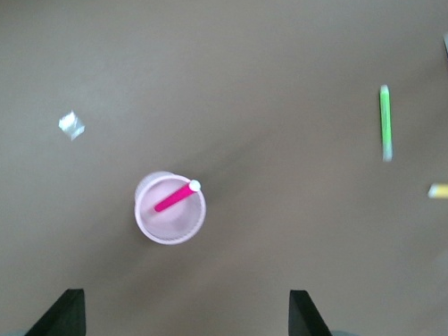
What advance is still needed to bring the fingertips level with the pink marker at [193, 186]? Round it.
Counting only the direction the gripper points, the pink marker at [193, 186] is ahead of the jaw tips by 28 cm.
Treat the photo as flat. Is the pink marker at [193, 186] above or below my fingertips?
The pink marker at [193, 186] appears above the fingertips in the photo.
